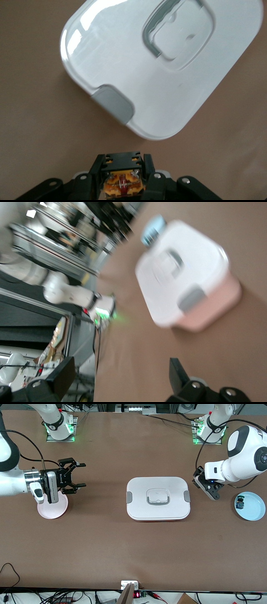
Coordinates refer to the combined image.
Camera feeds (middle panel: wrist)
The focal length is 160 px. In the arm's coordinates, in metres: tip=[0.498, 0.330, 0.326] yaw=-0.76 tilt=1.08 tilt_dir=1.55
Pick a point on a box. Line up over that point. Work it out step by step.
Box: at (183, 289)
Where the gripper would land: (253, 384)
Gap right in the image ≈ -0.025 m
Gap up in the image ≈ 0.199 m
Image right, in the arm's axes = (cos(yaw), sin(yaw)) = (cos(-0.76), sin(-0.76)) = (0.725, -0.689)
Image up, in the arm's axes = (-sin(yaw), cos(yaw)) = (0.689, 0.725)
Move = gap right × image right + gap up × image up = -0.025 × (0.725, -0.689) + 0.199 × (0.689, 0.725) = (0.119, 0.162) m
New position = tip + move = (0.498, 0.330) + (0.119, 0.162) = (0.617, 0.492) m
Length of the move = √(0.119² + 0.162²) = 0.201 m
Lined up before moving (within 0.02 m)? 0.201 ≥ 0.02, so no
